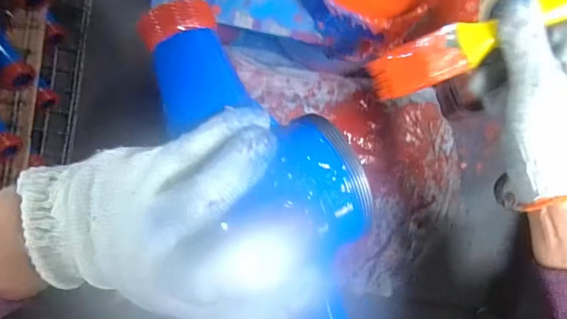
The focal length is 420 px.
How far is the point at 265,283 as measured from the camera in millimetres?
198

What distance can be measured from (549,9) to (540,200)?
12.6cm

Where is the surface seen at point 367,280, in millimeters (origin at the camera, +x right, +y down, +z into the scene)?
(138, 196, 649)

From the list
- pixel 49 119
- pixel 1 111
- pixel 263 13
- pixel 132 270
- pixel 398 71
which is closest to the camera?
pixel 132 270

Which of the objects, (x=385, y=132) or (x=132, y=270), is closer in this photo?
(x=132, y=270)

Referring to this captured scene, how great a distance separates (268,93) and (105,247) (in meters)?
0.50

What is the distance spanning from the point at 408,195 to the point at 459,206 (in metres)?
0.10

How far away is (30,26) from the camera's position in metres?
0.62

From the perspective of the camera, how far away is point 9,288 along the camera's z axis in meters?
0.23

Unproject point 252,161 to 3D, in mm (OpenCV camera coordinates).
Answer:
(-13, 1, 191)

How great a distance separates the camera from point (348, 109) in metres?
0.68

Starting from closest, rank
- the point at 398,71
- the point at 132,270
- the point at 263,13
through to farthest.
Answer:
the point at 132,270 → the point at 398,71 → the point at 263,13

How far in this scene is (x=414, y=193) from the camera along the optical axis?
65.9cm

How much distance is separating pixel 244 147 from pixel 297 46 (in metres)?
0.53

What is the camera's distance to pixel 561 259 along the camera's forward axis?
25.0 cm

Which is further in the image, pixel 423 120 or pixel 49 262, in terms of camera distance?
pixel 423 120

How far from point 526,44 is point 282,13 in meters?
0.29

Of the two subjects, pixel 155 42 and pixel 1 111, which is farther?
pixel 1 111

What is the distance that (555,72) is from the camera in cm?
23.7

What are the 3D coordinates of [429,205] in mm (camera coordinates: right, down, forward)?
(242, 75, 653)

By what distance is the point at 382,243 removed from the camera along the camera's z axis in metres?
0.66

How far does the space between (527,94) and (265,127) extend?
0.520 ft

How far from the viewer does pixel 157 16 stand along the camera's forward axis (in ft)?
0.76
